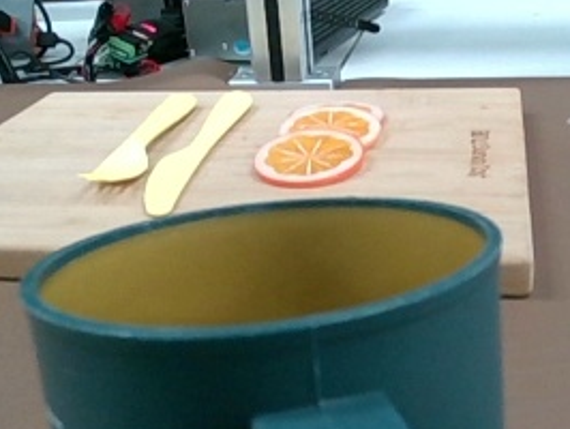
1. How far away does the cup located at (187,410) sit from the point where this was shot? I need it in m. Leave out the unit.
0.108
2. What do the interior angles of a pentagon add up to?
The interior angles of a simple pentagon add up to 540 degrees.
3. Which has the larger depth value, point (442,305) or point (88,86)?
point (88,86)
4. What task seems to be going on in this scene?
It looks like a pretend kitchen task with play food and utensils, though the exact goal isn't clear.
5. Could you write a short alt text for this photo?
A teal container with a yellowish inside stands in front of a wooden board with toy orange slices and yellow utensils.
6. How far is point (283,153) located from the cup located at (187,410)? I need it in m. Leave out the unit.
0.331
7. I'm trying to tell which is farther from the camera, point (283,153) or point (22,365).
point (283,153)
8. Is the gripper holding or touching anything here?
No gripper fingers are clearly visible, so I can't tell whether it is holding or touching anything.
